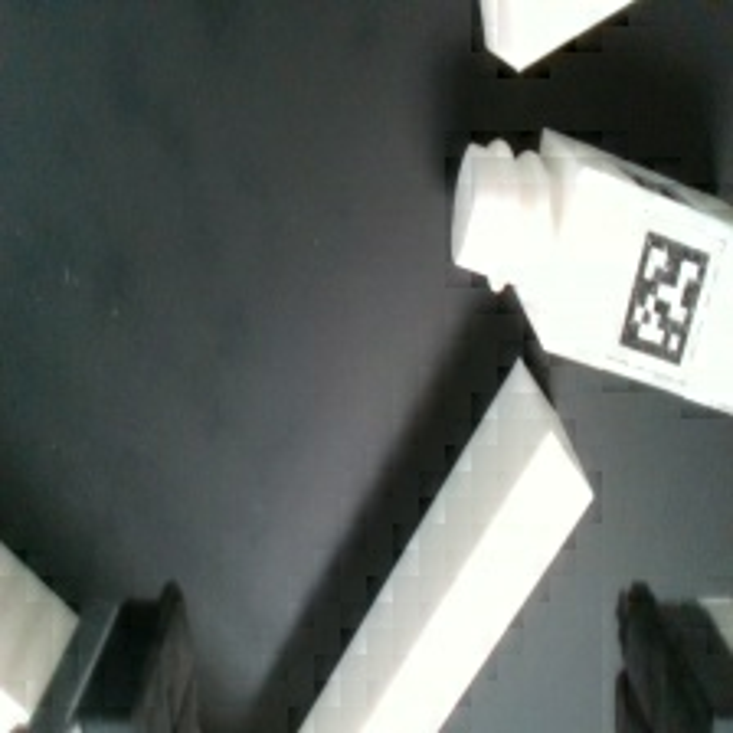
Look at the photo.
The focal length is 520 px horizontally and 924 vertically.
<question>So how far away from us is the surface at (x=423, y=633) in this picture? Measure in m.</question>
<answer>approx. 0.170 m</answer>
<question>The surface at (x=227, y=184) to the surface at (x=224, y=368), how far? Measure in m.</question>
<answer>approx. 0.035 m</answer>
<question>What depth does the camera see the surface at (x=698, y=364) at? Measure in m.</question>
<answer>approx. 0.152 m</answer>
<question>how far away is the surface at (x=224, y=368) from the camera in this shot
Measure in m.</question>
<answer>approx. 0.175 m</answer>
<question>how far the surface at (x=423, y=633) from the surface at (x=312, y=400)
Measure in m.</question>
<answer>approx. 0.058 m</answer>
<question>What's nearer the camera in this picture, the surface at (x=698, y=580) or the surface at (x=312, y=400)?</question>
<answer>the surface at (x=312, y=400)</answer>
